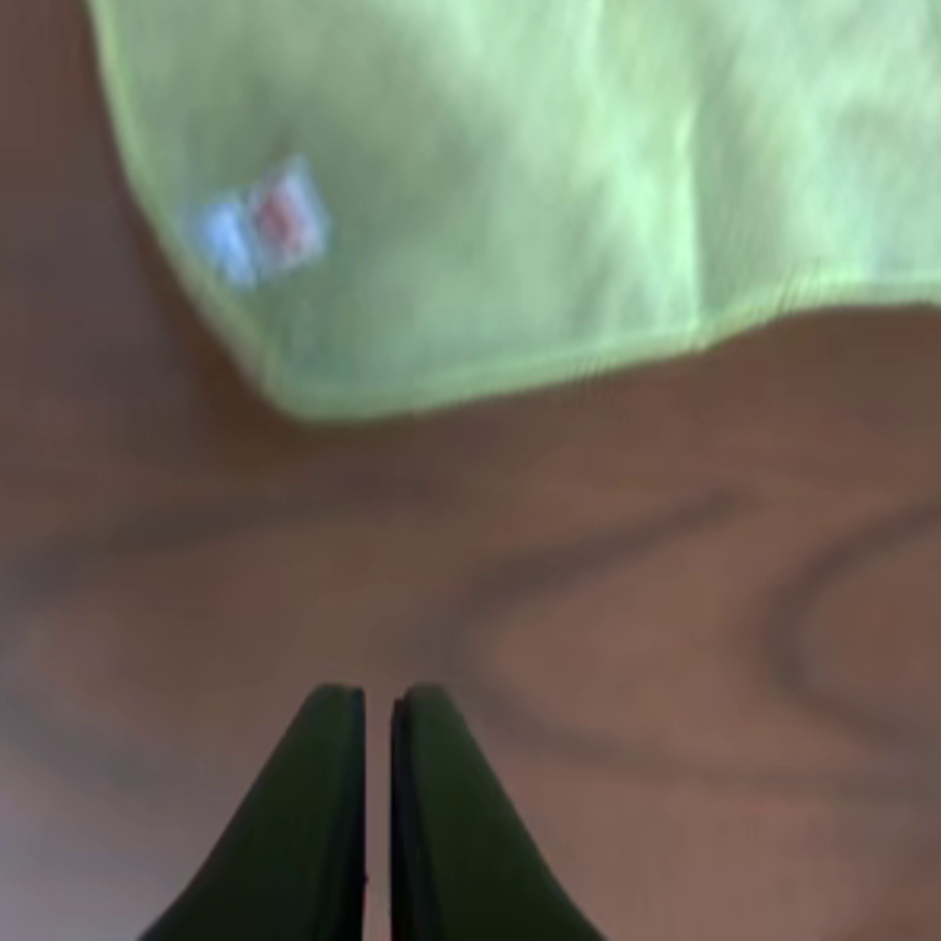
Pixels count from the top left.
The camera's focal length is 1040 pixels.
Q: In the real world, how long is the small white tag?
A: 3.3 centimetres.
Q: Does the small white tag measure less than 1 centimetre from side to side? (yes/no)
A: No.
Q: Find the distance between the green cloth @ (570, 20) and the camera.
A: 29.8 centimetres.
